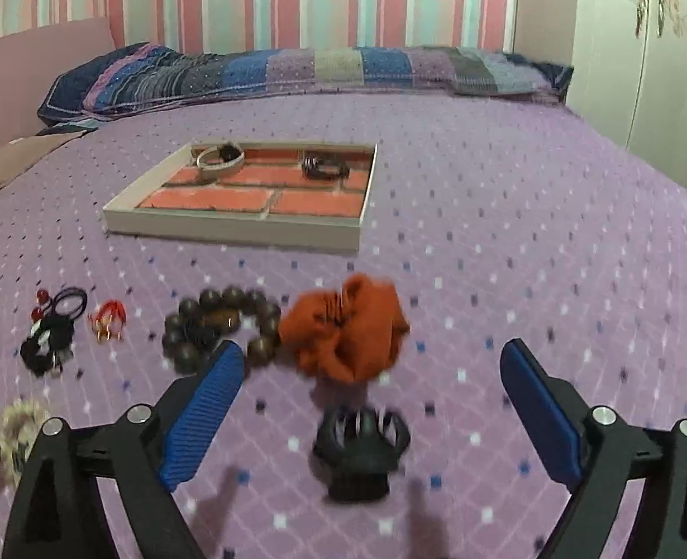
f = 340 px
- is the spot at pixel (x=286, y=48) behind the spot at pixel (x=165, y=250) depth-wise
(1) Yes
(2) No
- (1)
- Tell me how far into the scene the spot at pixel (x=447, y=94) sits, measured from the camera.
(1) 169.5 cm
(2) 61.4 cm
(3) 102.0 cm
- (3)
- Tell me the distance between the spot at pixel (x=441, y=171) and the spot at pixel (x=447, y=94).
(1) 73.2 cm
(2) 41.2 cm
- (1)
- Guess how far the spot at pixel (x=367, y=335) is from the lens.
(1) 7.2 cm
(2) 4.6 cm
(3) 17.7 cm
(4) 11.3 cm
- (3)
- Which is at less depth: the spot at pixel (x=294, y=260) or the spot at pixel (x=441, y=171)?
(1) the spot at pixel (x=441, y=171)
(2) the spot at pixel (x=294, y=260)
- (2)
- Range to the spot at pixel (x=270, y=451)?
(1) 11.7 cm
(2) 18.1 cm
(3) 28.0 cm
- (2)
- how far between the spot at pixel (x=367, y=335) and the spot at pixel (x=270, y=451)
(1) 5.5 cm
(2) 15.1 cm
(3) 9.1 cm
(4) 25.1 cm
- (3)
